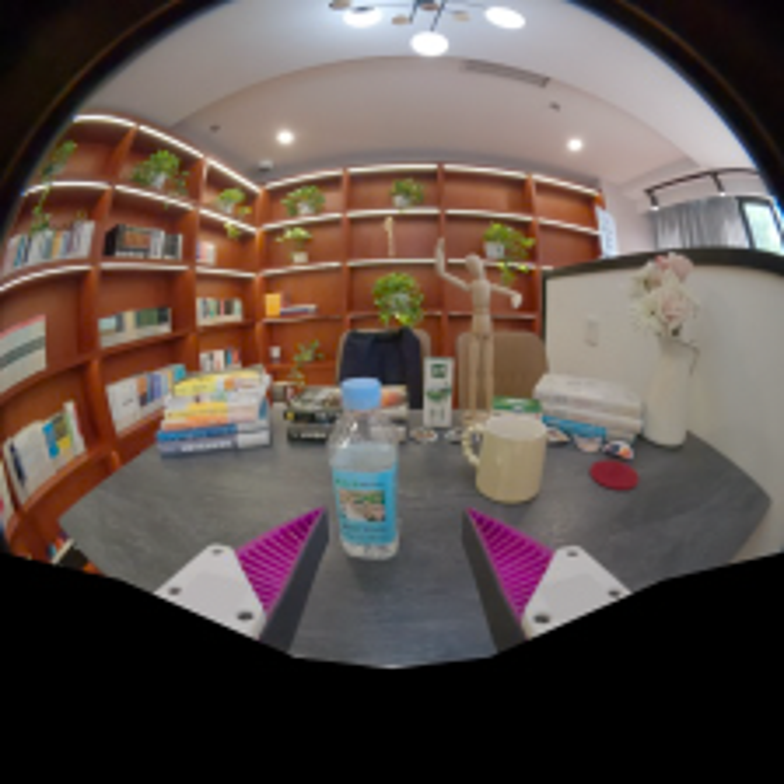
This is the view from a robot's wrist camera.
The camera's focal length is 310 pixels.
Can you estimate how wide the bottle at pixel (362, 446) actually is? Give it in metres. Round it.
Close to 0.04 metres.
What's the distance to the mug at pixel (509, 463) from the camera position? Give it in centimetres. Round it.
Around 28 centimetres.
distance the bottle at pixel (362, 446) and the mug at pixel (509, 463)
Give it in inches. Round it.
It's about 7 inches.
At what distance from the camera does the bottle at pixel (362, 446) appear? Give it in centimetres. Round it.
I'd say 19 centimetres.
